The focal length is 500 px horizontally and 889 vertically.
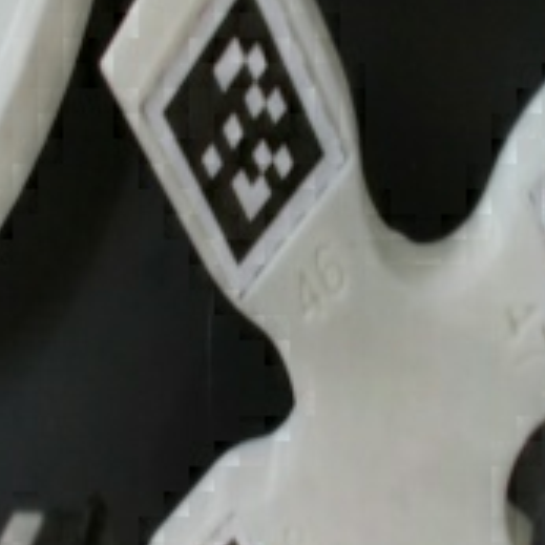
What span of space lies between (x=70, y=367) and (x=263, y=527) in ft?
0.219

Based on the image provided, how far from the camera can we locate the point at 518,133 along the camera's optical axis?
88 millimetres

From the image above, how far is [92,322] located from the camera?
0.465 ft

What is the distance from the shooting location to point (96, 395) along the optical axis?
5.52 inches

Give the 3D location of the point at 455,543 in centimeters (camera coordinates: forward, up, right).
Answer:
(9.9, -3.1, 3.7)

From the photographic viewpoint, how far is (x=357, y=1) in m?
0.141

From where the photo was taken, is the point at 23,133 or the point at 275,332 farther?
the point at 23,133

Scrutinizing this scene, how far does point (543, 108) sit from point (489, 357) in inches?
1.02

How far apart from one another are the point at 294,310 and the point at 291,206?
0.45 inches

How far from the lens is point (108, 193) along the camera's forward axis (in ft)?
0.472

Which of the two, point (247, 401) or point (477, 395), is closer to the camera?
point (477, 395)

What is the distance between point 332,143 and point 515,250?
3.3cm

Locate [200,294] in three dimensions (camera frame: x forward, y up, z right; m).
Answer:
(0.140, -0.003, -0.020)

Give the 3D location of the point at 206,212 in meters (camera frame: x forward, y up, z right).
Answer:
(0.090, 0.006, -0.012)

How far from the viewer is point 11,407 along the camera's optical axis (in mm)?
142

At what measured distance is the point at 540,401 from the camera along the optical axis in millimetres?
89

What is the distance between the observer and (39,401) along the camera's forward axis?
0.141 metres

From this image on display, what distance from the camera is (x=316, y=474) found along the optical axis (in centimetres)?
10.0

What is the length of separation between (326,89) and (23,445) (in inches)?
4.20

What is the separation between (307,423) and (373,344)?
16mm

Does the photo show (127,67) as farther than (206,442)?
No
